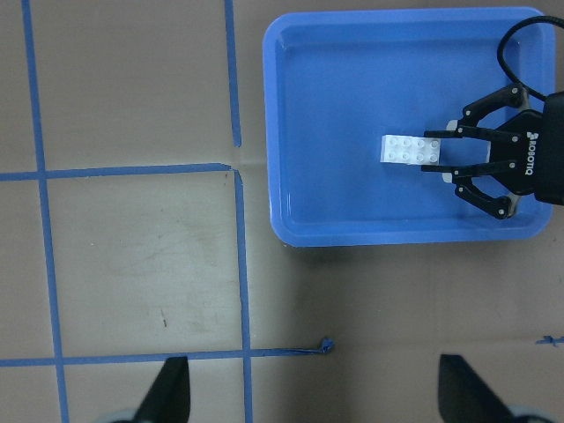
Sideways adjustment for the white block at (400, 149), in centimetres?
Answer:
right: 12.2 cm
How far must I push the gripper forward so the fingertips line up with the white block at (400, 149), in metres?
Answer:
about 0.335 m
